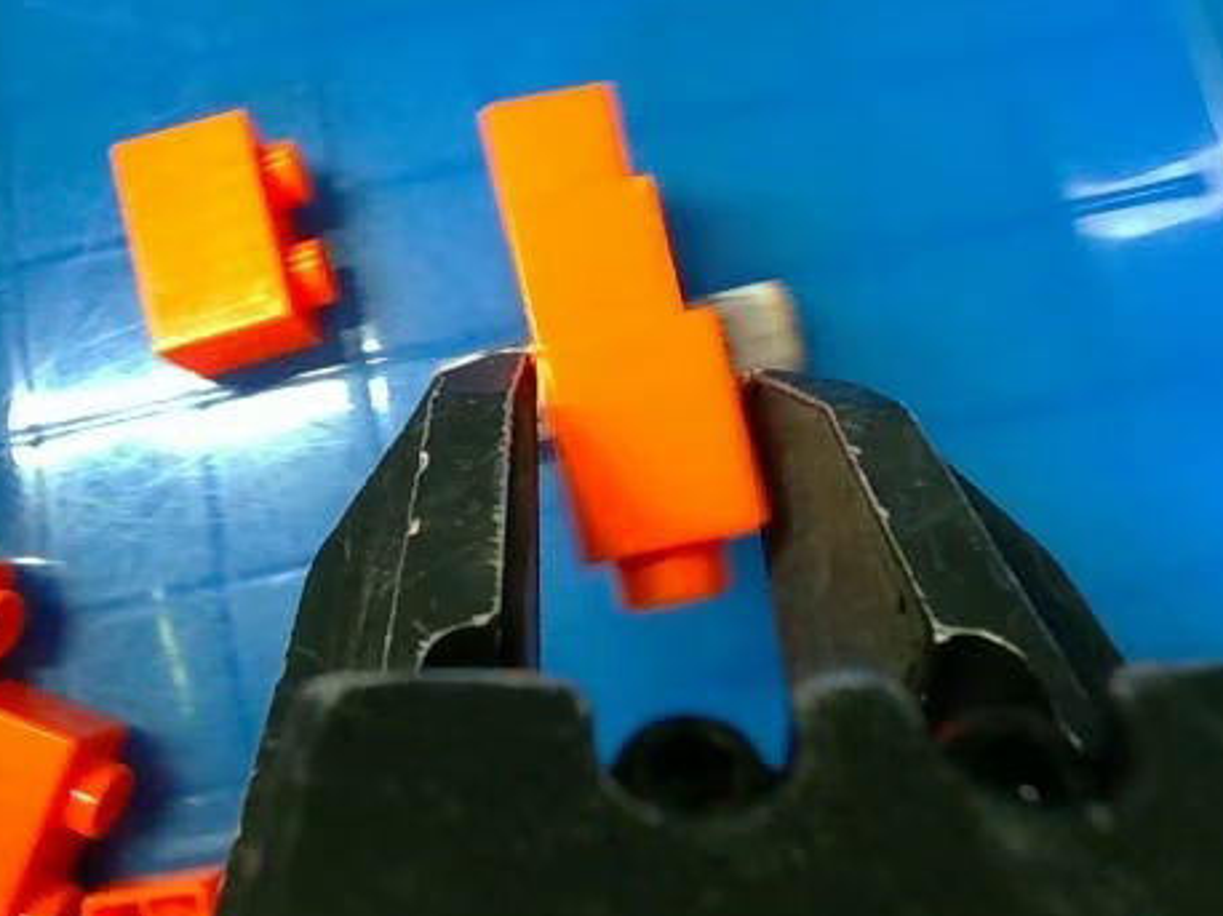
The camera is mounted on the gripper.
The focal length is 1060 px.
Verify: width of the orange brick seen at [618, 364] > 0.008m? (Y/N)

Y.

